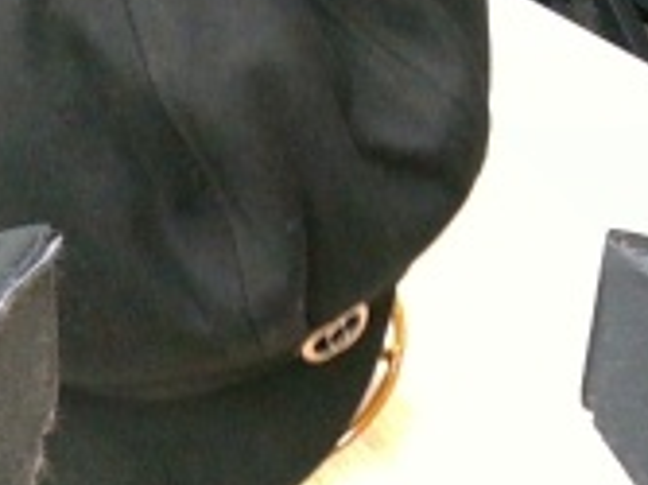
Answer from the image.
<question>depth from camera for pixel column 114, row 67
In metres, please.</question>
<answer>0.202 m</answer>
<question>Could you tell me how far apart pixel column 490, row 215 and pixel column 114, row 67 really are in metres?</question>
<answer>0.292 m</answer>
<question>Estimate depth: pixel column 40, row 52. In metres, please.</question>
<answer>0.206 m</answer>
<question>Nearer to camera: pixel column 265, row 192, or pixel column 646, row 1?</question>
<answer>Pixel column 265, row 192</answer>
